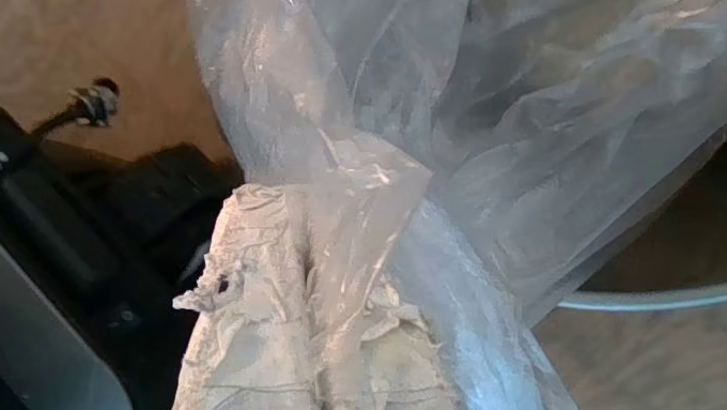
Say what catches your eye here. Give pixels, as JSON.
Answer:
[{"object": "bag", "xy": [406, 67]}]

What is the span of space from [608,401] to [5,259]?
1.397 feet

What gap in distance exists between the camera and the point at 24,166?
44.9cm

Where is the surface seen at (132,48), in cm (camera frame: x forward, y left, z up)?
(61.9, 21.4, 14.5)

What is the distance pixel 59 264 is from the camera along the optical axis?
1.325 feet

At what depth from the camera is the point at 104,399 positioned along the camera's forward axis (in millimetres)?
382

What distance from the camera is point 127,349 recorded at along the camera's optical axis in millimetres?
394

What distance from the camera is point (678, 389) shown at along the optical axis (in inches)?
19.81

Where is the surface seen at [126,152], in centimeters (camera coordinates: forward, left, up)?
(64.3, 22.9, 5.1)

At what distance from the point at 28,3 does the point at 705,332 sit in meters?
0.64

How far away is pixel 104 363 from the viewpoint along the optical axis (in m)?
0.38

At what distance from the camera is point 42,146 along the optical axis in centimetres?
48.7

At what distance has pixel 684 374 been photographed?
49.9 centimetres
